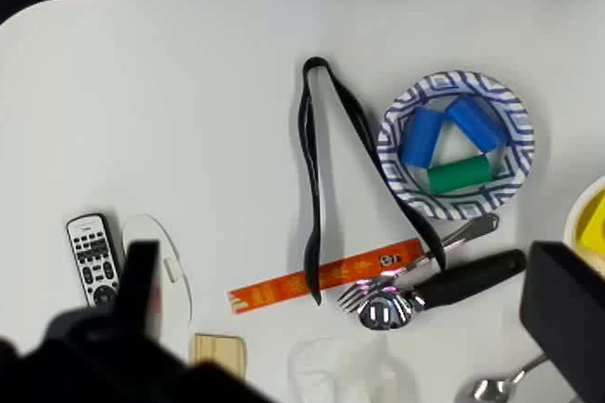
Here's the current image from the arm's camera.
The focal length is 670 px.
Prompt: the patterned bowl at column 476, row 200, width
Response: My estimate is 14.7 centimeters.

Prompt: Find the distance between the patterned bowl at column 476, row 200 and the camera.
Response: Estimated at 69.3 centimeters.

